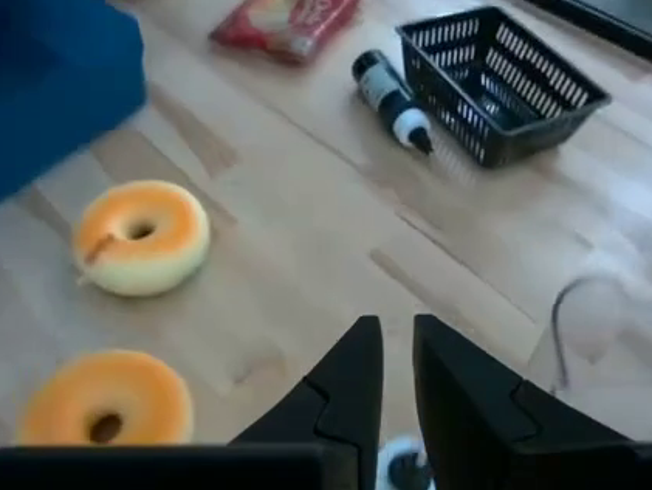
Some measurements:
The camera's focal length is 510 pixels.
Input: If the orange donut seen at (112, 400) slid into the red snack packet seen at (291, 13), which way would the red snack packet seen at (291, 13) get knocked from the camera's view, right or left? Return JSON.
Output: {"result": "right"}
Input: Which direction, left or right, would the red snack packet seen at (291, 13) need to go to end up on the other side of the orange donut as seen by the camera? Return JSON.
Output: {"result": "left"}
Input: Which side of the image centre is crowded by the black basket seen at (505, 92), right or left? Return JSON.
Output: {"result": "right"}
